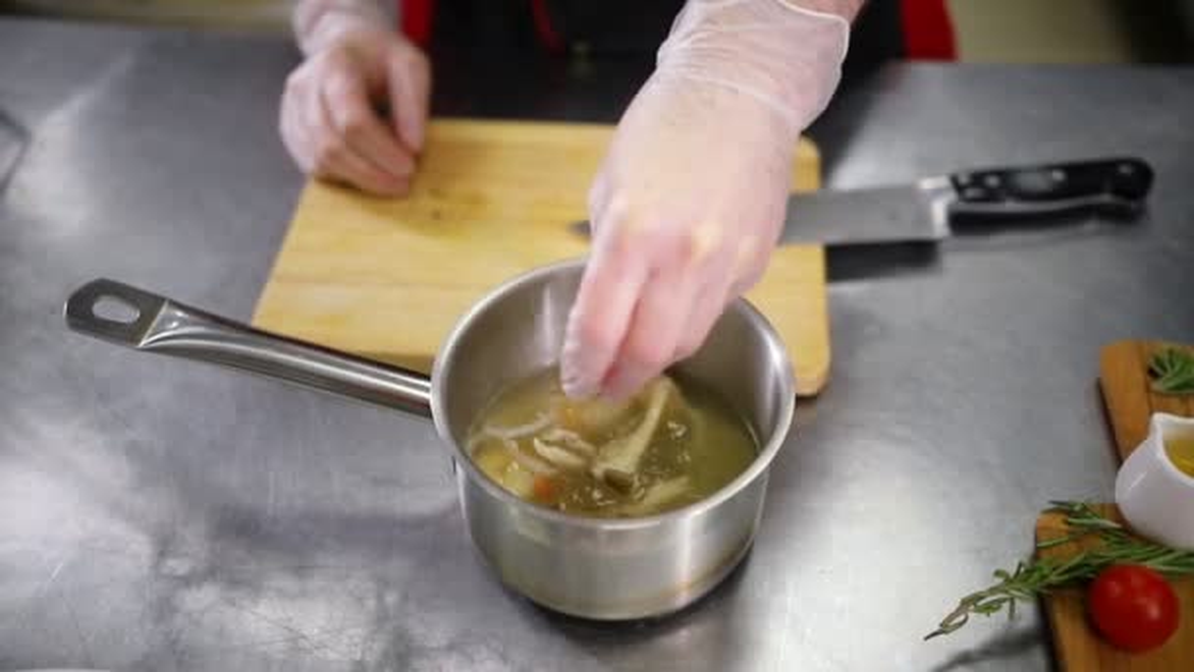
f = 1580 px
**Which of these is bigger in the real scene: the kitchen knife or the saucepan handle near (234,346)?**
the kitchen knife

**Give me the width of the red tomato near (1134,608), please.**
3.9 centimeters

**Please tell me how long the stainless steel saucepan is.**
31.3 centimeters

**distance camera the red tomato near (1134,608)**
65.8 centimeters

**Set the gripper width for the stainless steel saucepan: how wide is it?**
13.2 centimeters

